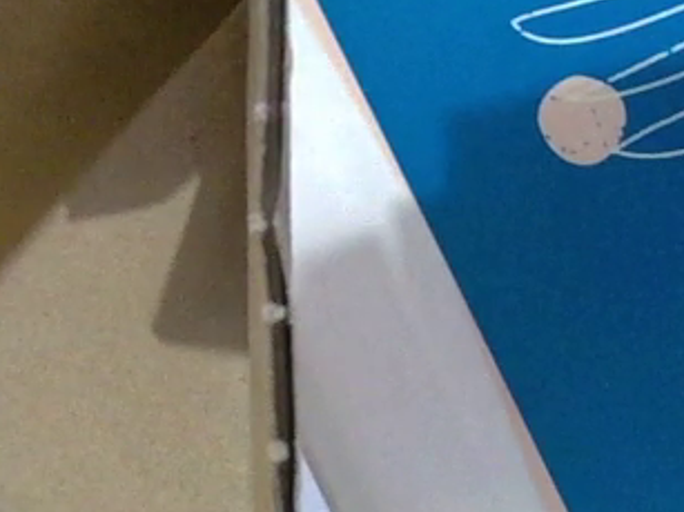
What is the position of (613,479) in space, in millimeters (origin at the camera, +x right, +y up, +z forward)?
(120, -100, 393)

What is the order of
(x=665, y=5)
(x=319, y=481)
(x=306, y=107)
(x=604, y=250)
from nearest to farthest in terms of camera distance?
1. (x=665, y=5)
2. (x=604, y=250)
3. (x=306, y=107)
4. (x=319, y=481)

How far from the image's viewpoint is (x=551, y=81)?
0.365 m

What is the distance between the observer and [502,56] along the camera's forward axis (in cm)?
37.5

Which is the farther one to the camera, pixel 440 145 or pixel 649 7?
pixel 440 145

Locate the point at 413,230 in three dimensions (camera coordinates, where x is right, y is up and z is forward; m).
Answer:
(0.033, 0.012, 0.424)

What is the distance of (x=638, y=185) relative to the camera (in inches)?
13.98

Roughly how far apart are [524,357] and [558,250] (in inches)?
2.14

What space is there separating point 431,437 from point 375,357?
0.050m

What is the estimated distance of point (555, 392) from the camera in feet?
1.313

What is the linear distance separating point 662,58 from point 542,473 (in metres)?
0.193

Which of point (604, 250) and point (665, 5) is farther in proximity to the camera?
point (604, 250)

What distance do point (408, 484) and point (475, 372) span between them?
83 mm

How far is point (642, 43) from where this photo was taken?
34.1 cm

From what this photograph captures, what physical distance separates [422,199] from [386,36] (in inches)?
2.98

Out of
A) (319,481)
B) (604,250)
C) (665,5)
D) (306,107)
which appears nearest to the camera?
(665,5)

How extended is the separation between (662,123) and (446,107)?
0.305ft

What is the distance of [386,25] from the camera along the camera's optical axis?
0.404 metres

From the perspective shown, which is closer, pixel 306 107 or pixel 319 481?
pixel 306 107

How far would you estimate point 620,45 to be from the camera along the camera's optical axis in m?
0.346

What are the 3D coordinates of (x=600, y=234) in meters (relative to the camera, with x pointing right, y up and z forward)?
(0.105, 0.008, 0.369)

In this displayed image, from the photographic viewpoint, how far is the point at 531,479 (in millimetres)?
419

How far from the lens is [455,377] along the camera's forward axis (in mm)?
430
